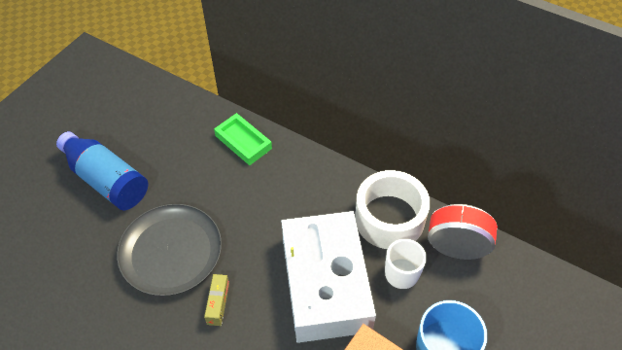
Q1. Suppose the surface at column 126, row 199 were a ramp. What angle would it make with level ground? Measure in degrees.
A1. 90

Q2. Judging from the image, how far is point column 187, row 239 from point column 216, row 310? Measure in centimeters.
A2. 12.5

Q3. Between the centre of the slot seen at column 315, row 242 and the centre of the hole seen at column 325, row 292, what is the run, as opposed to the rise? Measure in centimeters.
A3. 7.1

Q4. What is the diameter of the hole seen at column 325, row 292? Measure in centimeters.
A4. 1.9

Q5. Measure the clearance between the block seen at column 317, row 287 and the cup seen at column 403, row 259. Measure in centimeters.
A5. 3.0

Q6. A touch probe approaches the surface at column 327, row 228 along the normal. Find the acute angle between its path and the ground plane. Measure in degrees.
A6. 90

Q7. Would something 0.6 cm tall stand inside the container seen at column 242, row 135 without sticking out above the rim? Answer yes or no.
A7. Yes.

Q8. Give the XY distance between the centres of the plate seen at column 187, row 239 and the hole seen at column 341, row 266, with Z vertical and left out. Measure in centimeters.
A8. 23.1

